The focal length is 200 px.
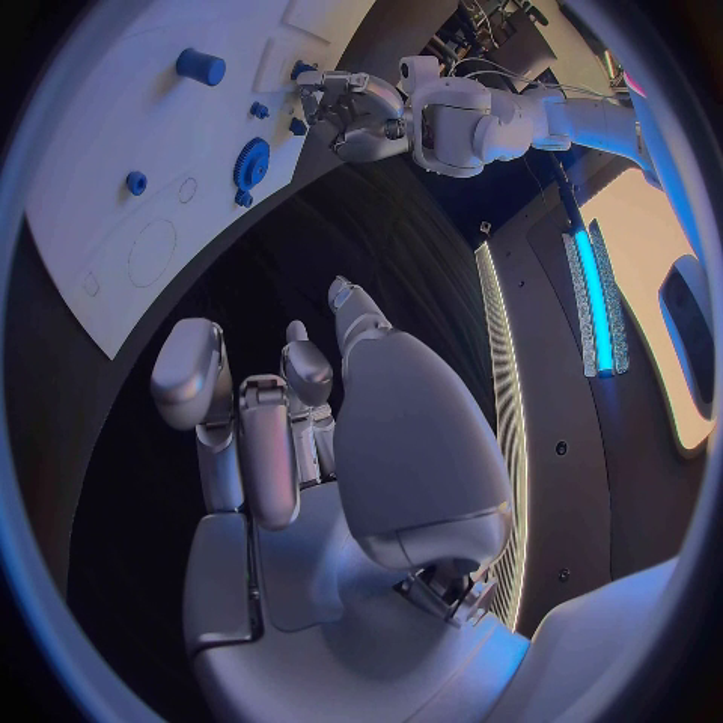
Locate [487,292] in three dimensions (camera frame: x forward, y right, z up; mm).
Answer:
(1863, 1413, 591)

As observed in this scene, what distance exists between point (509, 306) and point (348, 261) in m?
1.61

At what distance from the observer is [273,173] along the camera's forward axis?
0.875ft

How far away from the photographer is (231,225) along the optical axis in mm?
262

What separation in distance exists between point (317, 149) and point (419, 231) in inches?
53.17

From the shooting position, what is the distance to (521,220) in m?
1.82

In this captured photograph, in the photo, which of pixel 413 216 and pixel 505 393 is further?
pixel 413 216

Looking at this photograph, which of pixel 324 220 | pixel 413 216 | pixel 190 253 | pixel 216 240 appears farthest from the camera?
pixel 413 216

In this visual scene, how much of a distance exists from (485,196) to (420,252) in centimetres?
185.2

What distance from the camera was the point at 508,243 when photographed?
1889mm

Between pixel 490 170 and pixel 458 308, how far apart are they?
2054 mm

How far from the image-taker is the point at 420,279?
1.16 m

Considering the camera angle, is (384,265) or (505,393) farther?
(505,393)

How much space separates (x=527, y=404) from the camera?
3.391 ft

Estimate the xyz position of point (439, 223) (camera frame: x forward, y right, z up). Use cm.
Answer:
(193.8, 92.3, 122.2)

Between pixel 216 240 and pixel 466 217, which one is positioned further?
pixel 466 217

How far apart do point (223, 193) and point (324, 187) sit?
951mm

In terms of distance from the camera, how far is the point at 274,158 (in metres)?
0.24

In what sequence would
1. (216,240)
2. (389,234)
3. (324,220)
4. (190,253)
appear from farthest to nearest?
(389,234), (324,220), (216,240), (190,253)

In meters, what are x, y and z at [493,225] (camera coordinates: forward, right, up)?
(2.142, 1.866, 1.482)

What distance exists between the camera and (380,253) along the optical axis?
995 mm

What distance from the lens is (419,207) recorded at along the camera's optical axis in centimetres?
176.4

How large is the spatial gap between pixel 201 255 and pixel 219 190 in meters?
0.09
